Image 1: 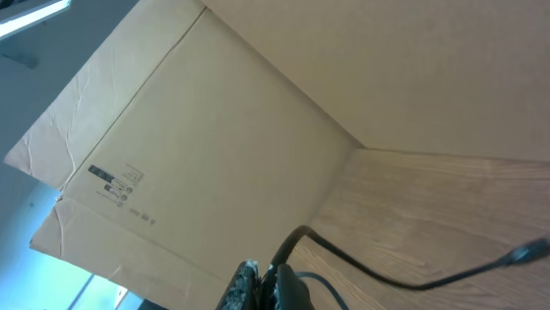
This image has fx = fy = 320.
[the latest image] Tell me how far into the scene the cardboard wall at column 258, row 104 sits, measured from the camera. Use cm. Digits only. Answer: 98.7
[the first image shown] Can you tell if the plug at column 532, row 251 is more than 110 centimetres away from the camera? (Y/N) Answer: N
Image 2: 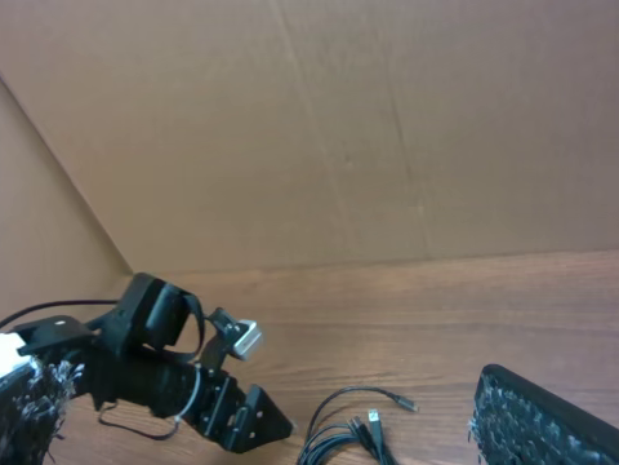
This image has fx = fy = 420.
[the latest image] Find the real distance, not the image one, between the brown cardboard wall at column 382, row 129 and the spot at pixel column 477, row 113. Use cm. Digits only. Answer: 14.1
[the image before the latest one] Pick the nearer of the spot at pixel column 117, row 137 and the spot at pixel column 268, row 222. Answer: spot at pixel column 117, row 137
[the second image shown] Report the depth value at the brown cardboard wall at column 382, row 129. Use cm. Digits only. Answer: 69.0
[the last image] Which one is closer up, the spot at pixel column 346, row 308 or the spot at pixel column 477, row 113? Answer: spot at pixel column 477, row 113
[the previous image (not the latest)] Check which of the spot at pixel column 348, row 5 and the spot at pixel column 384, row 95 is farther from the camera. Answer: spot at pixel column 384, row 95
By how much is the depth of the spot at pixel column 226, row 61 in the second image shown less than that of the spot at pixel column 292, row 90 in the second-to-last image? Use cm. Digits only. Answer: 32.8
